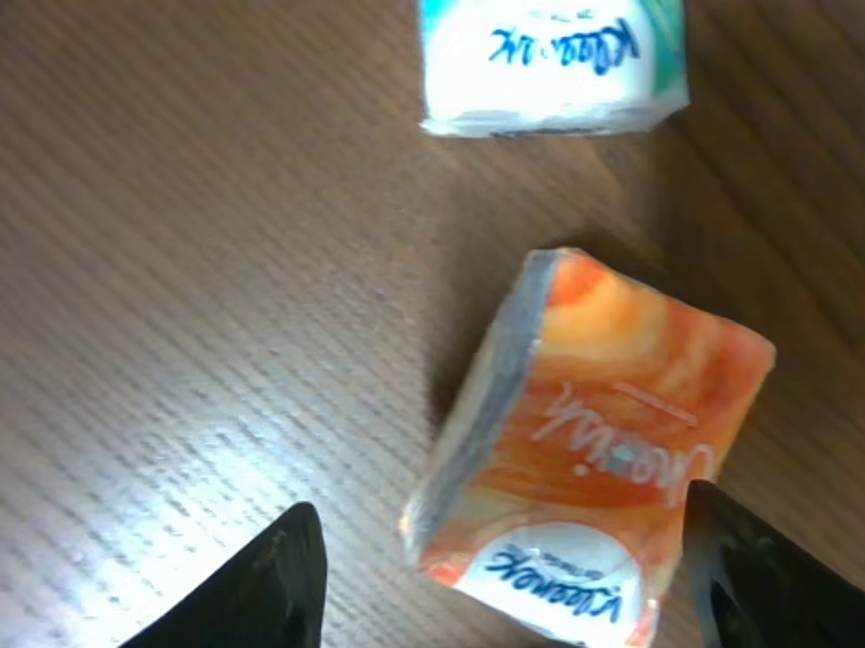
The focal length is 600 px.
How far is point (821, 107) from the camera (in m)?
0.147
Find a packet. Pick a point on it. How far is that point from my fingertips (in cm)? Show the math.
Where the fingertips would meet: at (485, 546), depth: about 9.5 cm
Packet: at (612, 384), depth: about 11.2 cm
Forward = object depth - fingertip depth = 11.2 - 9.5 = 1.7 cm
Right of the fingertips: about 2.4 cm
Down from the fingertips: about -2.4 cm
Distance = sqrt(forward^2 + right^2 + down^2) = sqrt(1.7^2 + 2.4^2 + (-2.4)^2) = 3.8 cm
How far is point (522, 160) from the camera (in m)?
0.142
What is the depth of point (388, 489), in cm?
14.2
